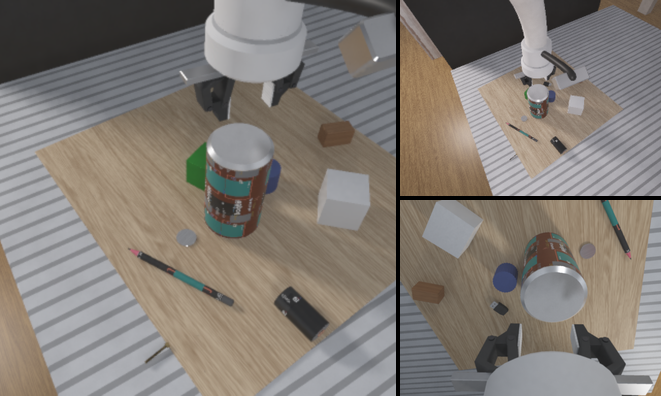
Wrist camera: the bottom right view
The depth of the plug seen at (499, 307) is 333 mm.
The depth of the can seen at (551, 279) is 173 mm.
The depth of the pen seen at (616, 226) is 256 mm.
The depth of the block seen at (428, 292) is 296 mm.
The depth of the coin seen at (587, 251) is 281 mm.
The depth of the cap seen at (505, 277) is 275 mm.
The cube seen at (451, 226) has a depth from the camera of 221 mm.
